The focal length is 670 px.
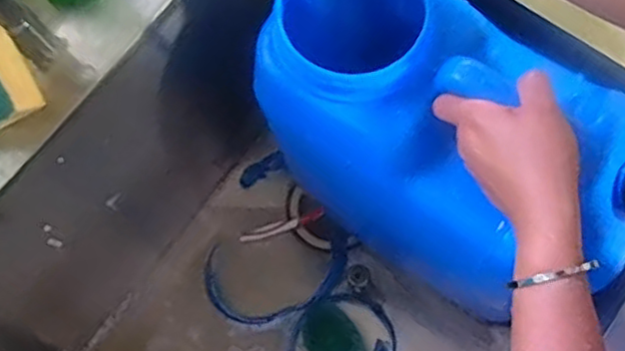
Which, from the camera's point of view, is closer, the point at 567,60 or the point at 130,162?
the point at 567,60

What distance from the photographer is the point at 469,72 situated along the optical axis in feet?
1.470

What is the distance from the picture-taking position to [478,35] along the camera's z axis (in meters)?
0.502

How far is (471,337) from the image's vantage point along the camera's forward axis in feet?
2.639

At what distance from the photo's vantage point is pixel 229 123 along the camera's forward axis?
870 millimetres

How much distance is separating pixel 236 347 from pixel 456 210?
423 millimetres

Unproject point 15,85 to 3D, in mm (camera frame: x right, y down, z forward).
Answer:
(-211, -65, 504)

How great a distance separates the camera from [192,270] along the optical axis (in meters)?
0.863

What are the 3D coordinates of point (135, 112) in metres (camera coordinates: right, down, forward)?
(-0.216, -0.078, 0.850)

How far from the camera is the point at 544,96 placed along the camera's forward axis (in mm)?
421

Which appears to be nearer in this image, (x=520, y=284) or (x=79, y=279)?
(x=520, y=284)

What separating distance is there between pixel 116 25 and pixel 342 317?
43.3 centimetres

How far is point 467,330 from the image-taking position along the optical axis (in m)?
0.808

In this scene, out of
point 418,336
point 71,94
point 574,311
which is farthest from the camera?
point 418,336

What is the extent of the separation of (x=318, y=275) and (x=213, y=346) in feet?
0.497

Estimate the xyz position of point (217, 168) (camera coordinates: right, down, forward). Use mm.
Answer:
(-121, -10, 883)

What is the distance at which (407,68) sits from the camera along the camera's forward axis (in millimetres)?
466

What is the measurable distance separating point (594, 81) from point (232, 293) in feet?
1.705

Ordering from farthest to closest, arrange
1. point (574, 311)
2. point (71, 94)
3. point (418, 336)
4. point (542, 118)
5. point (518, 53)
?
point (418, 336)
point (71, 94)
point (518, 53)
point (542, 118)
point (574, 311)

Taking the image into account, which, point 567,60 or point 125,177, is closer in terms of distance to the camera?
point 567,60

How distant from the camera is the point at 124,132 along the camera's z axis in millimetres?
853

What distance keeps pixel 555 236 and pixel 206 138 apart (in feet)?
1.865

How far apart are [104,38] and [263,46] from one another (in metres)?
0.156
